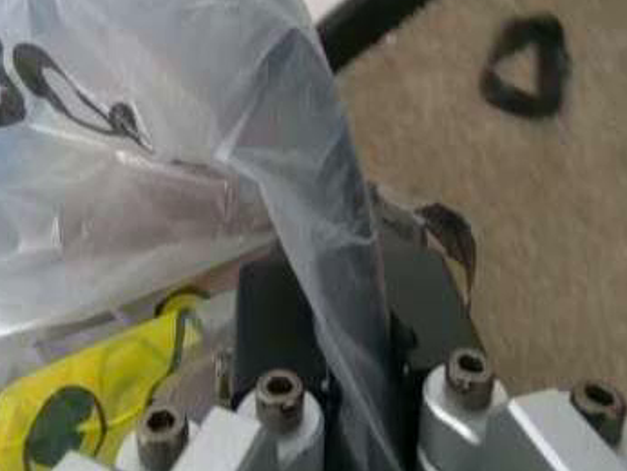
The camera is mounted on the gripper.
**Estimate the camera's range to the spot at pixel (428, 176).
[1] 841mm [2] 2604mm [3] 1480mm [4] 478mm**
4

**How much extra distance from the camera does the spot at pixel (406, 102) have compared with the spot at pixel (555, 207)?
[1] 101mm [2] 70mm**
2

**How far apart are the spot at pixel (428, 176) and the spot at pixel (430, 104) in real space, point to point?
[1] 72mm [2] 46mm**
2

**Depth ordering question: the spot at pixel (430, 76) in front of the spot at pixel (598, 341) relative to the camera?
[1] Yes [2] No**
2

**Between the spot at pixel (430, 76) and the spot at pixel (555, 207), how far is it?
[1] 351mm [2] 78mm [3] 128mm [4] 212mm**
3

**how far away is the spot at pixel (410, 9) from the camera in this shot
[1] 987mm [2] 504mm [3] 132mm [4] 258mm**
2

